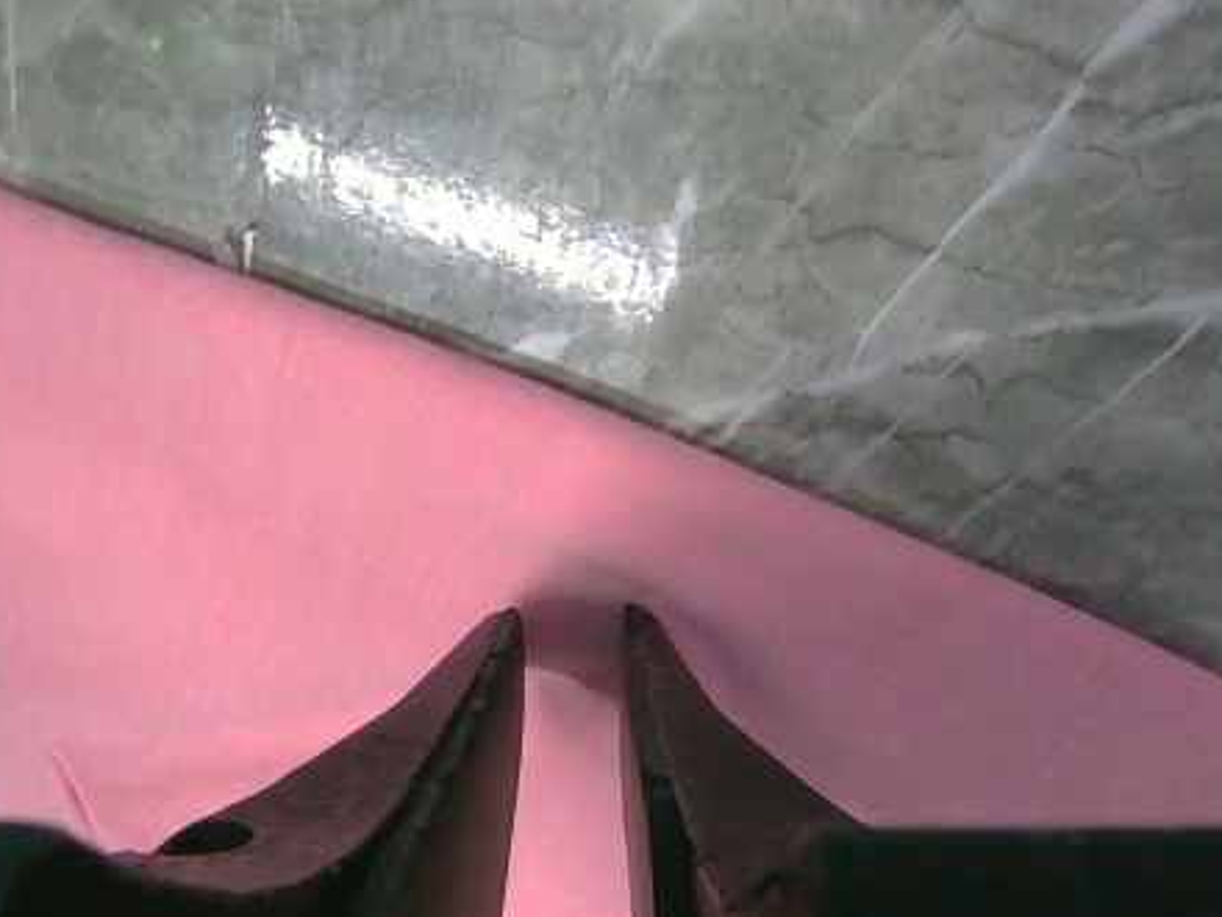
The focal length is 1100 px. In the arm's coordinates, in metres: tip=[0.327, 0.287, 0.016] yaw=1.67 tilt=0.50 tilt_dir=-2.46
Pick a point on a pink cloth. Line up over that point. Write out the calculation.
Pink cloth: pixel (81, 523)
Where the gripper would land: (572, 636)
Offset right in the picture: about -0.077 m
Offset up in the picture: about 0.008 m
Picture right, in the arm's axes = (cos(yaw), sin(yaw)) = (cos(1.67), sin(1.67)) = (-0.099, 0.995)
Picture up, in the arm's axes = (-sin(yaw), cos(yaw)) = (-0.995, -0.099)
Move = offset right * picture right + offset up * picture up = -0.077 * (-0.099, 0.995) + 0.008 * (-0.995, -0.099) = (0.000, -0.077) m
Target = tip + move = (0.327, 0.287) + (0.000, -0.077) = (0.327, 0.210) m
Length of the move = sqrt(0.000^2 + (-0.077)^2) = 0.077 m
Lined up to begin with (within 0.02 m)? 0.077 >= 0.02, so no
